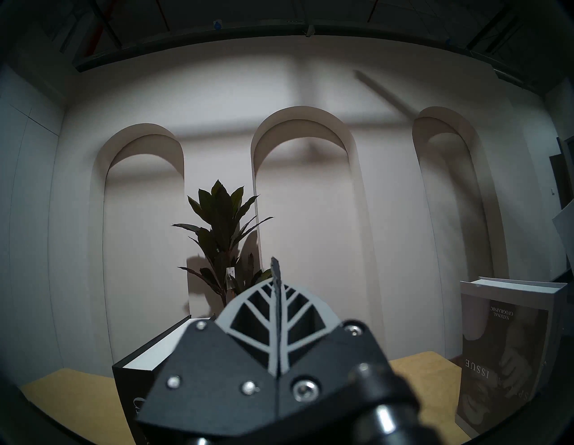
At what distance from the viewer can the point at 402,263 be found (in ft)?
4.818

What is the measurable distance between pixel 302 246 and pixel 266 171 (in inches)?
26.08

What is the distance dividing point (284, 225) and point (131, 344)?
1519 millimetres

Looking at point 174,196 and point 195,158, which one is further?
point 174,196

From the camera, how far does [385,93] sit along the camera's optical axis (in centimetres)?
169.1

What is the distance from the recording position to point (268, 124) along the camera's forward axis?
1703mm

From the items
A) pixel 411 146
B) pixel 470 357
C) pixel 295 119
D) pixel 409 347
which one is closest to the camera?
pixel 470 357

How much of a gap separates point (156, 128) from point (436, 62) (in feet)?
8.829

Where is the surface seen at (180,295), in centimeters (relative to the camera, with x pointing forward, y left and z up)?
(155.9, 75.0, -54.9)

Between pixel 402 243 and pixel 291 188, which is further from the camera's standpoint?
pixel 291 188

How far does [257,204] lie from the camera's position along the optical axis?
1.715 m

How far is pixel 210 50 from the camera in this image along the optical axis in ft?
5.609

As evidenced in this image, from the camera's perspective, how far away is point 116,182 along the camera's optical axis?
1692mm

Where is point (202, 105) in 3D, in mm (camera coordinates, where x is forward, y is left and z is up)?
(1617, 615, 906)

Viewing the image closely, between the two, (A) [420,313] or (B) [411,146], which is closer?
(A) [420,313]

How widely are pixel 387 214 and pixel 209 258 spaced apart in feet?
4.060

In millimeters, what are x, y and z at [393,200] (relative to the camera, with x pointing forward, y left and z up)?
(1542, -817, 151)

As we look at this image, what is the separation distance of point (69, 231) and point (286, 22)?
2.549m

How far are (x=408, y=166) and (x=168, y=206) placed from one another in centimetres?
188.9

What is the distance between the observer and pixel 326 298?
5.283 feet

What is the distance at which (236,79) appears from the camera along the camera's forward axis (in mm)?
1664

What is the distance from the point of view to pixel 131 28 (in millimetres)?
2684

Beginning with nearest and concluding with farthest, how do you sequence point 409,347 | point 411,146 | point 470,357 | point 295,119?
point 470,357 → point 409,347 → point 411,146 → point 295,119
